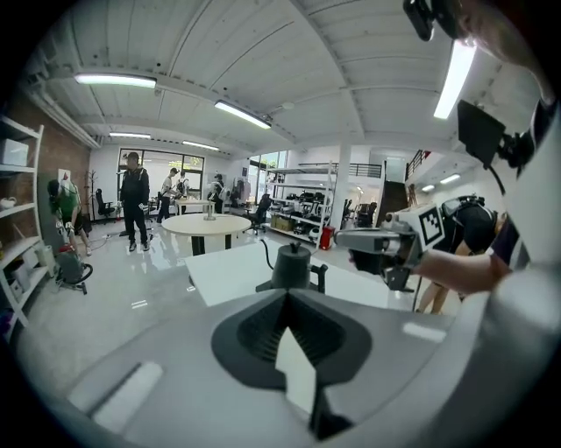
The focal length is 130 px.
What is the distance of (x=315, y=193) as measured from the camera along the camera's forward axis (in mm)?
3095

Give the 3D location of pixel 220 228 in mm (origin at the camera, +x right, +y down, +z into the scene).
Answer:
(-599, 43, 1181)

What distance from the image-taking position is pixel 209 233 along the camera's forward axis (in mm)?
1021

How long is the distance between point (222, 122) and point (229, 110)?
1313 mm

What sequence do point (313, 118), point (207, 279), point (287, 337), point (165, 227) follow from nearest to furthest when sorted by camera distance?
point (287, 337), point (207, 279), point (165, 227), point (313, 118)

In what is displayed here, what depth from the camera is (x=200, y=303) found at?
1106 mm

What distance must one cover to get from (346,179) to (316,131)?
148.8 centimetres

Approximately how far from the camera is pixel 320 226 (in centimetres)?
284.3

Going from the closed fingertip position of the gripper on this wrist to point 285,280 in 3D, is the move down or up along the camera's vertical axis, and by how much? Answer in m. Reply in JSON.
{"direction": "down", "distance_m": 0.112}

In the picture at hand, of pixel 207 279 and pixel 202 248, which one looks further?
pixel 202 248

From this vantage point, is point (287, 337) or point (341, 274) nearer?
point (287, 337)

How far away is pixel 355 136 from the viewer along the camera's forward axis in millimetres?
2533

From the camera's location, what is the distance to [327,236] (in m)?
2.873

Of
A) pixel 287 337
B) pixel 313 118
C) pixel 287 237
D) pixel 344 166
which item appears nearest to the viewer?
pixel 287 337

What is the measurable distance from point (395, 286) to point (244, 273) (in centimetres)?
52.1

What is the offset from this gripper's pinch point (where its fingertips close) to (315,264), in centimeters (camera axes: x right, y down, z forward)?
(16.0, 16.5, 57.5)

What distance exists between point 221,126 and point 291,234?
3474 mm

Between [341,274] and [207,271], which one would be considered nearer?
[207,271]

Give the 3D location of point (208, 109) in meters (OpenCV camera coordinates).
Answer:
(-1.624, -2.469, 2.079)

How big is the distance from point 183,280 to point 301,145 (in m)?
4.122

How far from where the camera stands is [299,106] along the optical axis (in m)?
2.014

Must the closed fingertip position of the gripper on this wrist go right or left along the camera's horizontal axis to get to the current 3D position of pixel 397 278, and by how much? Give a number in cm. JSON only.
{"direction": "right", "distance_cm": 18.8}

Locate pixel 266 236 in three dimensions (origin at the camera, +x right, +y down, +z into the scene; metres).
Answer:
(-0.442, 0.326, 3.424)

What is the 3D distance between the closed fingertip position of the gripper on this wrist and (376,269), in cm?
20.8

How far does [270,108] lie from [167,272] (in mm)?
3369

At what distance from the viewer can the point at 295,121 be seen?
101.54 inches

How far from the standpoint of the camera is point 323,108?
6.416 feet
